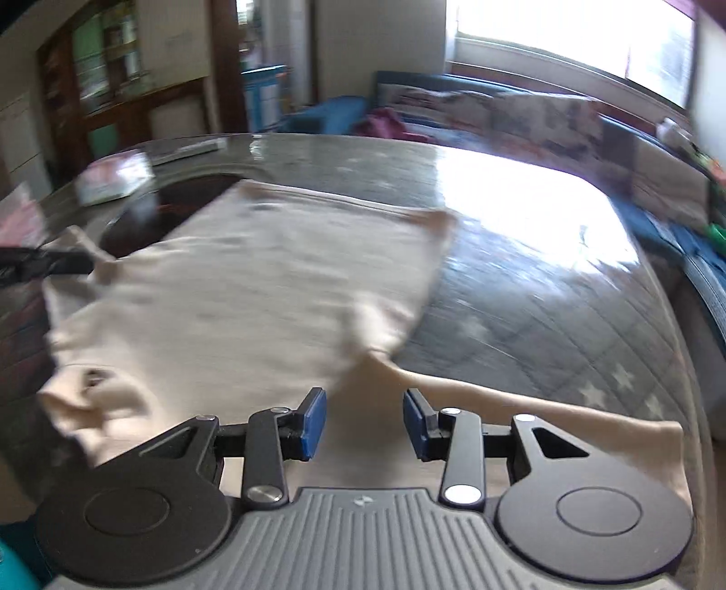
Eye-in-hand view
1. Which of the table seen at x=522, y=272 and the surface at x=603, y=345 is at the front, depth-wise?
The surface at x=603, y=345
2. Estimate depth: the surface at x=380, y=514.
~5 centimeters
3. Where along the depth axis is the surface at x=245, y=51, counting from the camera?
~249 centimeters
